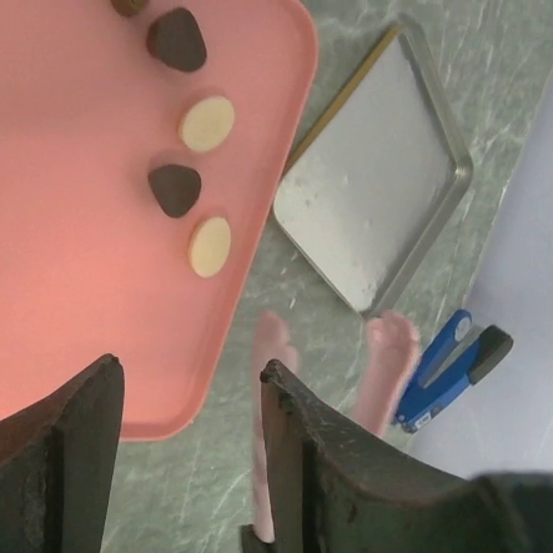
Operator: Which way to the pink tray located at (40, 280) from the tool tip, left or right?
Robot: Left
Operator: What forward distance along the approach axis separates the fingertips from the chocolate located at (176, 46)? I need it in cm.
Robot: 21.5 centimetres
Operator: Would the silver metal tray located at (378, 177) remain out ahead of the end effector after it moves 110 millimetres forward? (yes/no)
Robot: Yes
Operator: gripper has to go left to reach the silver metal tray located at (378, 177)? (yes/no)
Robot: No
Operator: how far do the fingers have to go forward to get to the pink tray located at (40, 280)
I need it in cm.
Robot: 12.5 centimetres
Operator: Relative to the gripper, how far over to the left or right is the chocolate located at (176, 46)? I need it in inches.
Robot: 0.6 inches left
